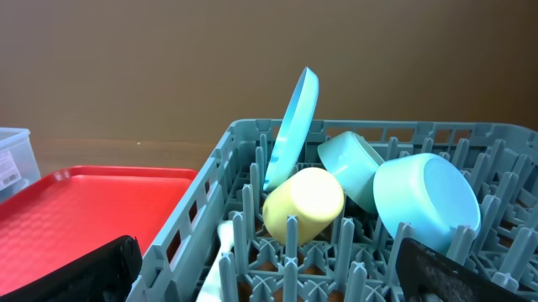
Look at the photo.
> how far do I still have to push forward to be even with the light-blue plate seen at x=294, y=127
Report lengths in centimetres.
24.2 cm.
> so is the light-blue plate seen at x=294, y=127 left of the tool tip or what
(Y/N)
N.
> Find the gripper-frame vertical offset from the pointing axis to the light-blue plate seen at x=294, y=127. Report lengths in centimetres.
Down 4.1 cm.
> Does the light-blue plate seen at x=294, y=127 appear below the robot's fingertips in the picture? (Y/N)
N.
